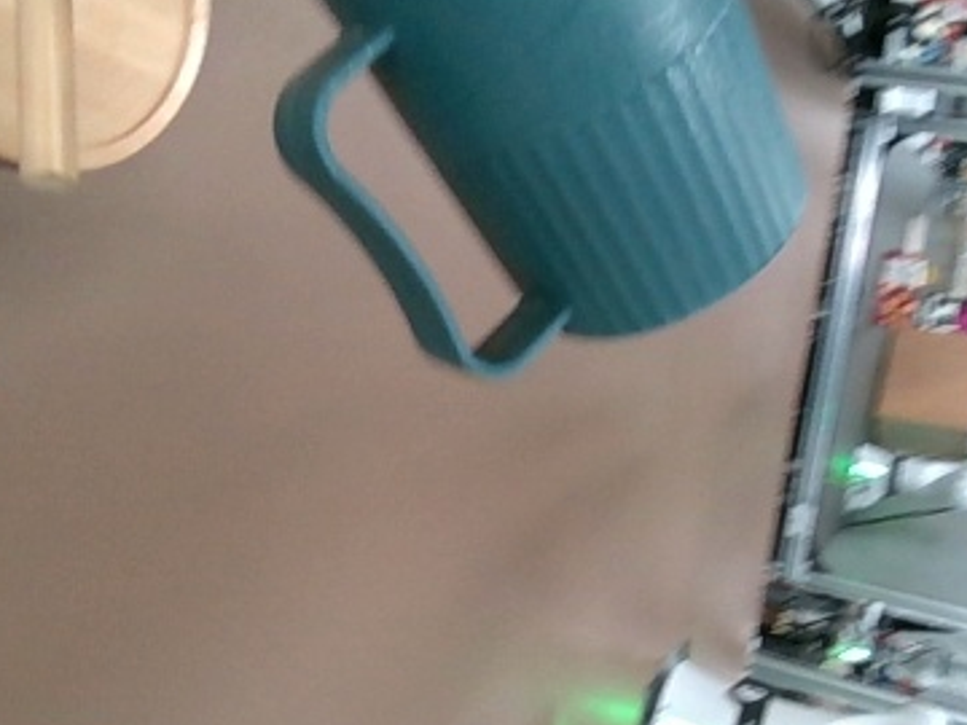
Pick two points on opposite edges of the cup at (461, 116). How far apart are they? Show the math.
Physical size ≈ 9.9 cm
Opposite edges: (296, 172), (749, 21)
Size in pixels = √((749 − 296)² + (172 − 21)²) = 478 px
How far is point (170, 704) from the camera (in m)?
0.498
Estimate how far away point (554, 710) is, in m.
1.055
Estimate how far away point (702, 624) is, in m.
1.660
